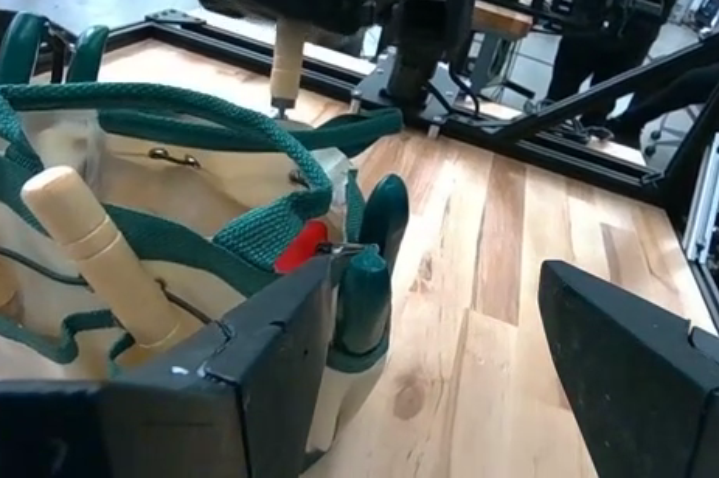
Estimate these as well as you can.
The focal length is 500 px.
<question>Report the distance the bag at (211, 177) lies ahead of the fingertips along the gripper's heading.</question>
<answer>7.3 centimeters</answer>
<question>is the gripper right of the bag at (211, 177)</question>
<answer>yes</answer>
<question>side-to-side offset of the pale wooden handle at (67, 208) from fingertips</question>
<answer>9.7 centimeters left</answer>
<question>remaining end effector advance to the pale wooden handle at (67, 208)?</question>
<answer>2.8 centimeters</answer>
